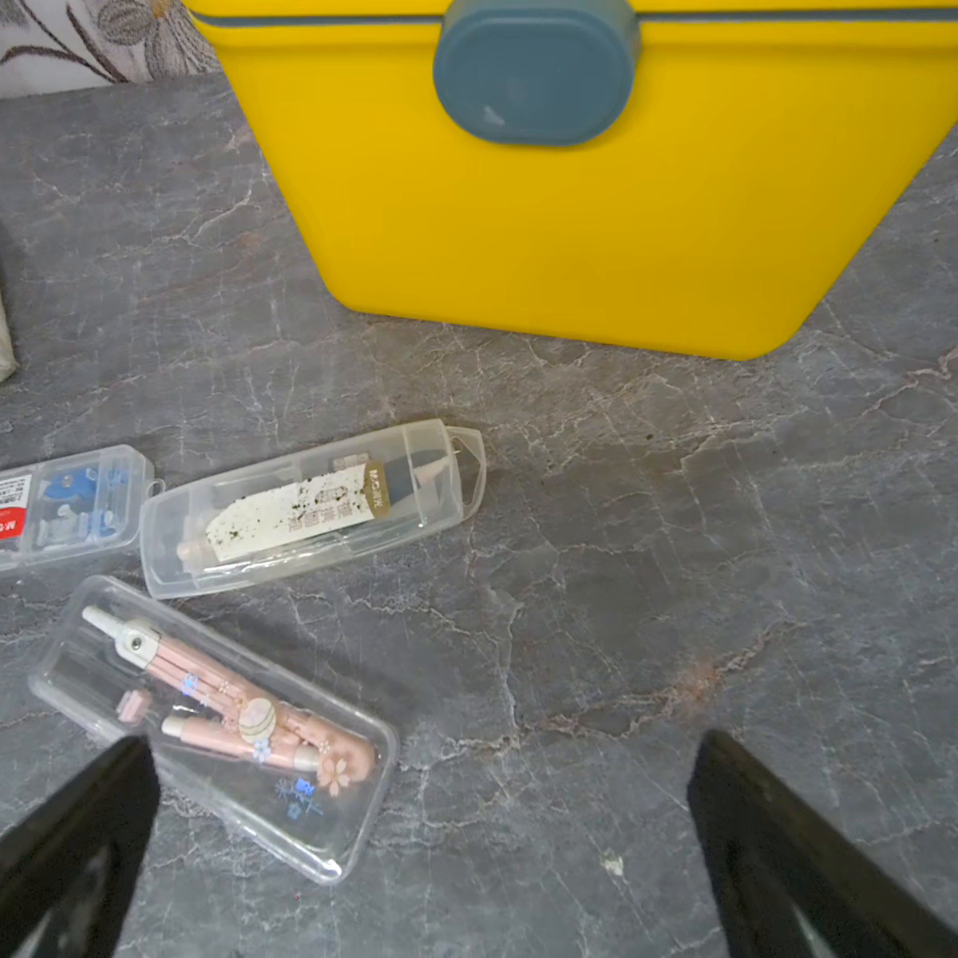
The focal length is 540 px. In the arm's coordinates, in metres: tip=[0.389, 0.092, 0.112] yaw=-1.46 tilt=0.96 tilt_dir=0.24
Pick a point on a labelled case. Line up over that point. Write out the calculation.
Labelled case: pixel (310, 505)
Spot straight below the gripper: (466, 772)
Gap right in the image ≈ -0.054 m
Gap up in the image ≈ 0.083 m
Image right, in the arm's axes = (cos(yaw), sin(yaw)) = (cos(-1.46), sin(-1.46)) = (0.111, -0.994)
Image up, in the arm's axes = (-sin(yaw), cos(yaw)) = (0.994, 0.111)
Move = gap right · image right + gap up · image up = -0.054 · (0.111, -0.994) + 0.083 · (0.994, 0.111) = (0.077, 0.063) m
Target = tip + move = (0.389, 0.092) + (0.077, 0.063) = (0.466, 0.155) m
Length of the move = √(0.077² + 0.063²) = 0.099 m
Lined up already (within 0.02 m)? 0.099 ≥ 0.02, so no
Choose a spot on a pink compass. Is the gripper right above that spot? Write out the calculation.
Pink compass: pixel (214, 730)
Spot straight below the gripper: (466, 772)
Gap right in the image ≈ -0.088 m
Gap up in the image ≈ 0.011 m
Image right, in the arm's axes = (cos(yaw), sin(yaw)) = (cos(-1.46), sin(-1.46)) = (0.111, -0.994)
Image up, in the arm's axes = (-sin(yaw), cos(yaw)) = (0.994, 0.111)
Move = gap right · image right + gap up · image up = -0.088 · (0.111, -0.994) + 0.011 · (0.994, 0.111) = (0.001, 0.089) m
Target = tip + move = (0.389, 0.092) + (0.001, 0.089) = (0.390, 0.181) m
Length of the move = √(0.001² + 0.089²) = 0.089 m
Lined up (within 0.02 m)? 0.089 ≥ 0.02, so no
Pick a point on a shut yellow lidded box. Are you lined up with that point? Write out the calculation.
Shut yellow lidded box: pixel (590, 208)
Spot straight below the gripper: (466, 772)
Gap right in the image ≈ 0.051 m
Gap up in the image ≈ 0.143 m
Image right, in the arm's axes = (cos(yaw), sin(yaw)) = (cos(-1.46), sin(-1.46)) = (0.111, -0.994)
Image up, in the arm's axes = (-sin(yaw), cos(yaw)) = (0.994, 0.111)
Move = gap right · image right + gap up · image up = 0.051 · (0.111, -0.994) + 0.143 · (0.994, 0.111) = (0.148, -0.035) m
Target = tip + move = (0.389, 0.092) + (0.148, -0.035) = (0.537, 0.057) m
Length of the move = √(0.148² + (-0.035)²) = 0.152 m
Lined up (within 0.02 m)? 0.152 ≥ 0.02, so no
